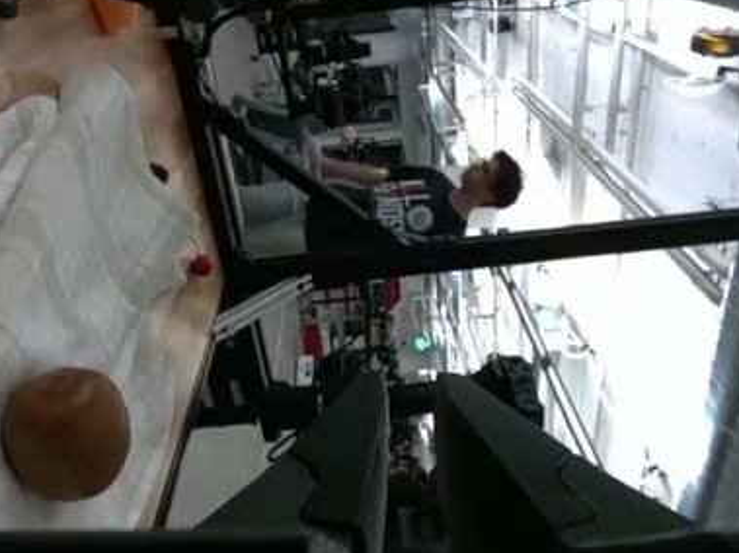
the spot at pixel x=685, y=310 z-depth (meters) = 3.41
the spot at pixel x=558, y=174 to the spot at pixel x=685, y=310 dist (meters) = 1.44
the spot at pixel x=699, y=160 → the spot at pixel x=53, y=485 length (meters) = 3.49
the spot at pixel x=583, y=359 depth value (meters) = 4.42
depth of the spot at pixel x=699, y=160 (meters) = 3.19
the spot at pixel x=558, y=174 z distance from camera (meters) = 4.47
